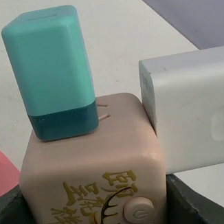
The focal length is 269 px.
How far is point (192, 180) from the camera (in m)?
0.470
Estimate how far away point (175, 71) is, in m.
0.107
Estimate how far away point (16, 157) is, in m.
0.261
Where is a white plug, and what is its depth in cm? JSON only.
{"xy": [212, 104], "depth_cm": 11.0}
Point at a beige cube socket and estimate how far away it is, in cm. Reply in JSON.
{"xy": [95, 193], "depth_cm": 10.2}
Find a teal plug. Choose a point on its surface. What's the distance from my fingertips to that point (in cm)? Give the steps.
Where the fingertips would meet: at (105, 177), depth ≈ 14.8 cm
Teal plug: at (51, 69), depth ≈ 9.3 cm
Forward = object depth − fingertip depth = 9.3 − 14.8 = -5.5 cm
Right of the fingertips ≈ -1.6 cm
Down from the fingertips ≈ -4.6 cm
Total distance = √(forward² + right² + down²) = √((-5.5)² + (-1.6)² + (-4.6)²) = 7.3 cm
